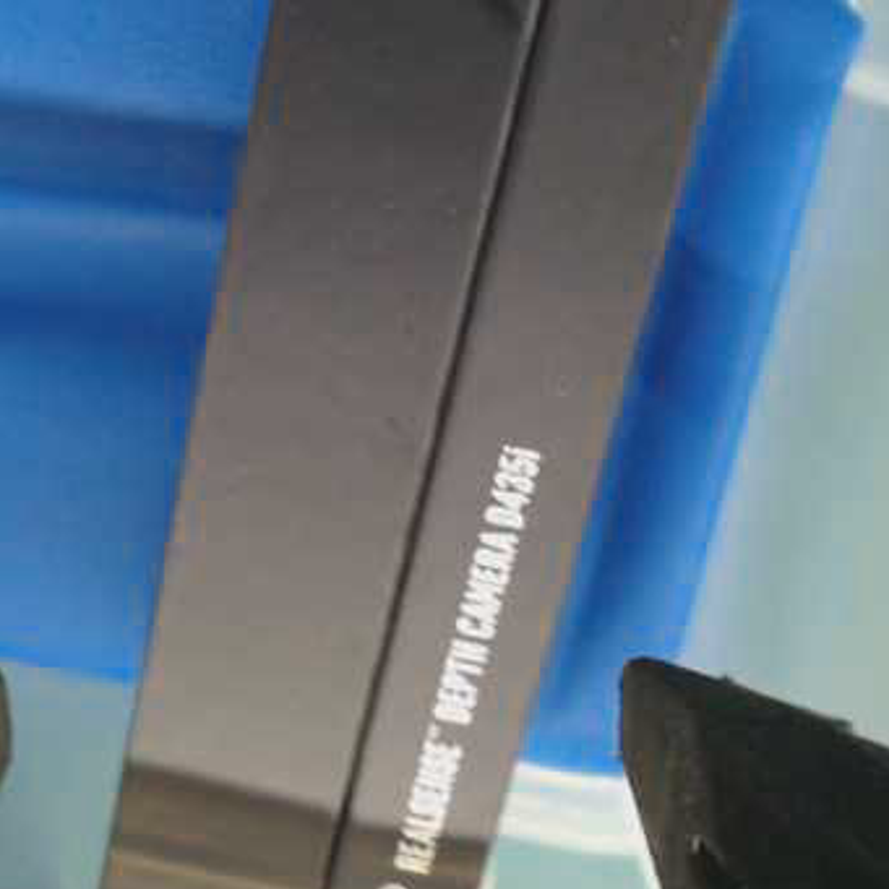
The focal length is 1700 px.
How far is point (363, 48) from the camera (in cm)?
19.7
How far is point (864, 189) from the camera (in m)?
0.258
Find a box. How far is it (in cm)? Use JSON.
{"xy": [384, 470], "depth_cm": 21.3}
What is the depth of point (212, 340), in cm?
21.0
